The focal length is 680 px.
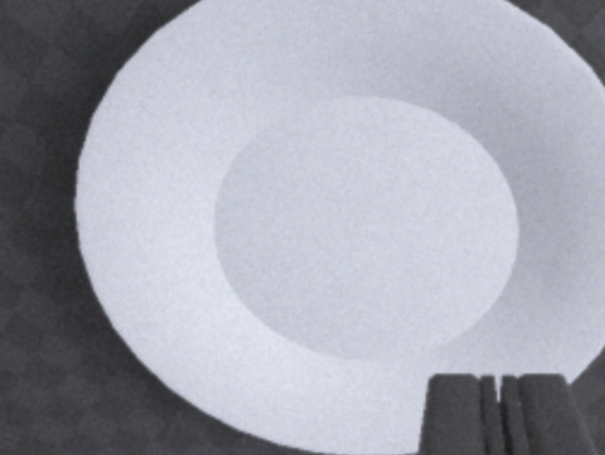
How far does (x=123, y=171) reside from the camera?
0.256 metres

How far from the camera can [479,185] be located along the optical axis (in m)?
0.253

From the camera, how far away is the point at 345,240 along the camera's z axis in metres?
0.273

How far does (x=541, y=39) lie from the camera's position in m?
0.210

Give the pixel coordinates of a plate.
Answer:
(357, 202)
